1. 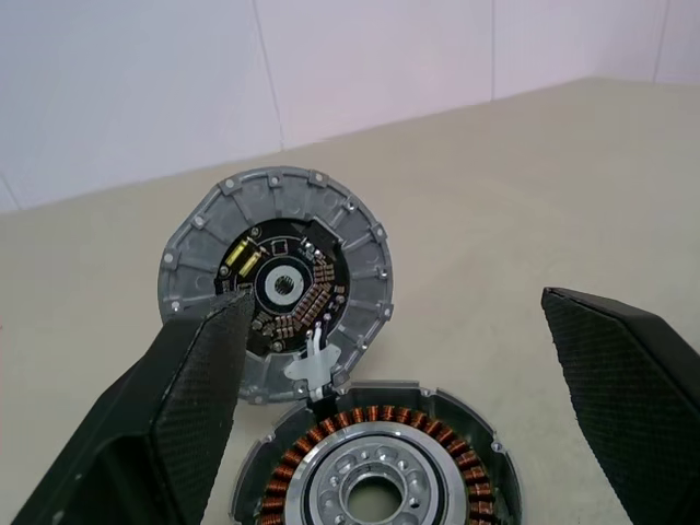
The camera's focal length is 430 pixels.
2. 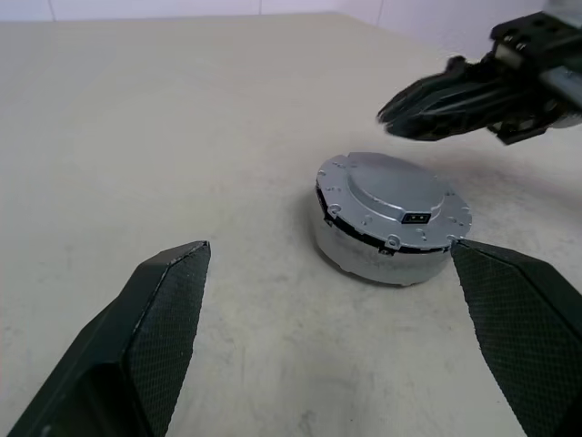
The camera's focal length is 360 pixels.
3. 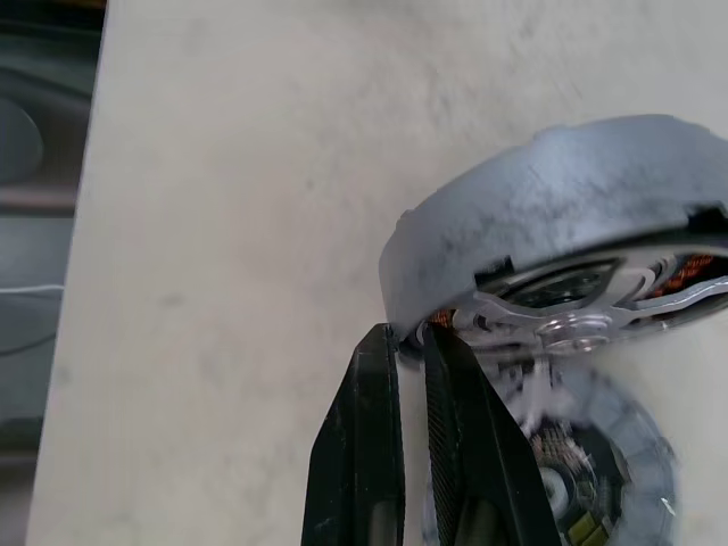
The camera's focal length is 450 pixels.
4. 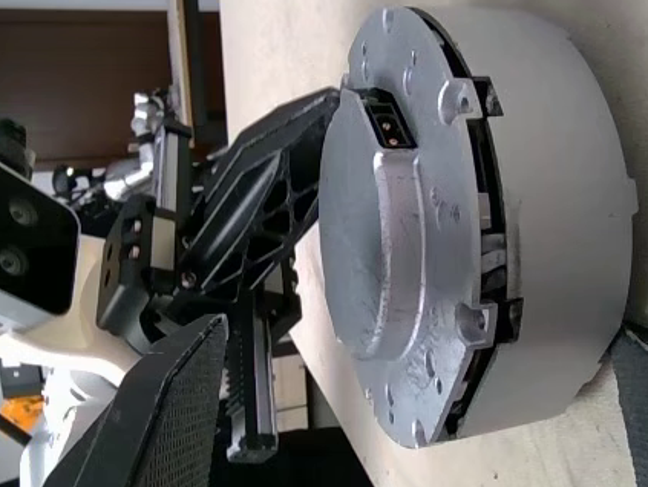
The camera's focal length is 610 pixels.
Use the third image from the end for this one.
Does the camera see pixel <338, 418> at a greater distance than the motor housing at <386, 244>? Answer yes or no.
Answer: no
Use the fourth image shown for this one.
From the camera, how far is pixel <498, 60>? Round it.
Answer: Depth: 9 centimeters.
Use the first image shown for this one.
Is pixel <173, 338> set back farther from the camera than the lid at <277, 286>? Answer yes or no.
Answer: no
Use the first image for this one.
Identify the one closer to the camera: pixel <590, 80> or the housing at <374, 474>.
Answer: That's the housing at <374, 474>.
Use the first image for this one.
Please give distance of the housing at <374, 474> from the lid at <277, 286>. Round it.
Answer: Around 8 centimeters.
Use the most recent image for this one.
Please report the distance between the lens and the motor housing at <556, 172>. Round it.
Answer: 9 centimeters.
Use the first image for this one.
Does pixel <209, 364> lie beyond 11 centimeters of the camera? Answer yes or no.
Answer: no
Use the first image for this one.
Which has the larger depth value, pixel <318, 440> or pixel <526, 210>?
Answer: Pixel <526, 210> is the more distant one.
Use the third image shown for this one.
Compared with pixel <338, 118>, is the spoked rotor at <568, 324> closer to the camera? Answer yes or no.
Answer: yes
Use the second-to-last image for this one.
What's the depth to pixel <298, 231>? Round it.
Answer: Roughly 20 centimeters.
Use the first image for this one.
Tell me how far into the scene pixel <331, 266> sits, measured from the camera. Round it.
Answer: That's 18 centimeters.
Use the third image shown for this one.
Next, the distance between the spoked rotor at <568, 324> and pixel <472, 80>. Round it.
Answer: About 15 centimeters, straight-line.
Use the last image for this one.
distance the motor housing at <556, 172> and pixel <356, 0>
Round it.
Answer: It's about 17 centimeters.
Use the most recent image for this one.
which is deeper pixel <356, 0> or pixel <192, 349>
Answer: Pixel <356, 0> is farther.
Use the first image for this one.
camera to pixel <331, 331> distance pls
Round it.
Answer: About 18 centimeters.
